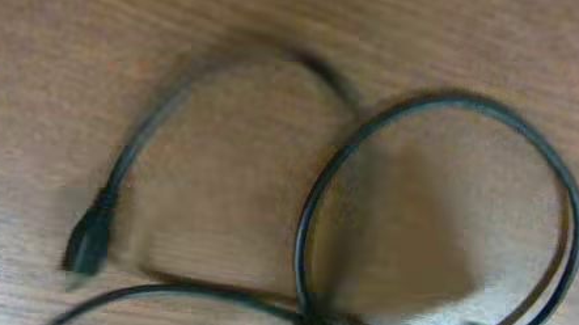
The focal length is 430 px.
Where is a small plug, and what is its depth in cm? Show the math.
Location: (87, 250)
Endpoints: (75, 226), (109, 236)
Apparent span = √((109 − 75)² + (236 − 226)²) = 35 px
Real span ≈ 1.7 cm
Distance from the camera = focal length × real span ÷ apparent span = 430 × 1.7 ÷ 35 = 20.9 cm
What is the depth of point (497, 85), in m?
0.212
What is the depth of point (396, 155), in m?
0.218
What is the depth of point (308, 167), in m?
0.215
